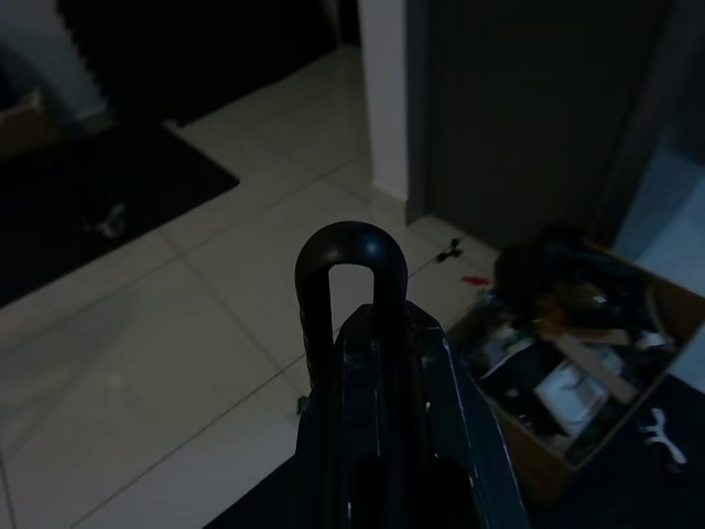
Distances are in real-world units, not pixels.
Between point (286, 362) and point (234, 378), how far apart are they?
11.9 cm

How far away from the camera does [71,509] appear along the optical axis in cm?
83.4

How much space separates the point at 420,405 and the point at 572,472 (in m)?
0.651

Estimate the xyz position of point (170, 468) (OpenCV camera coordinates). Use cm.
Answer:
(-35.9, 39.6, 86.1)

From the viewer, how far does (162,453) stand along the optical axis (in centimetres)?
88.3

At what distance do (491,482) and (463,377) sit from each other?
0.017 m

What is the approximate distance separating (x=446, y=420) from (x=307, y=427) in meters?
0.025

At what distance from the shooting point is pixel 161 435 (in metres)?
0.909

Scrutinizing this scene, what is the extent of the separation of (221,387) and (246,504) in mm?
255

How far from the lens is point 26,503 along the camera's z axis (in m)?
0.853

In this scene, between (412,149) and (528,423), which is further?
(412,149)

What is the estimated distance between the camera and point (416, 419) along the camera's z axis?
0.226 feet

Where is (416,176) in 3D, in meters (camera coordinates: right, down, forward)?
(0.161, -0.230, 1.200)

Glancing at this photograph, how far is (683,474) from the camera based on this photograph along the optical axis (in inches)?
29.04

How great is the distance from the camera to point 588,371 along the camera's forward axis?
70.1 cm

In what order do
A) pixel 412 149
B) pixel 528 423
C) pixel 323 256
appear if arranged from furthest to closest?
pixel 412 149, pixel 528 423, pixel 323 256

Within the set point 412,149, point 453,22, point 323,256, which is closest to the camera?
point 323,256

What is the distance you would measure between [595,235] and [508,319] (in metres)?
0.275

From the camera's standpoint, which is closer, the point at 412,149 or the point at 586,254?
the point at 586,254

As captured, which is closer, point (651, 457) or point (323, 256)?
point (323, 256)

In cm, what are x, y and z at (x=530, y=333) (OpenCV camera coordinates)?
(30.4, 12.3, 78.5)

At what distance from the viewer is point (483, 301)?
0.805m

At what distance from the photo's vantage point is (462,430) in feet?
0.228
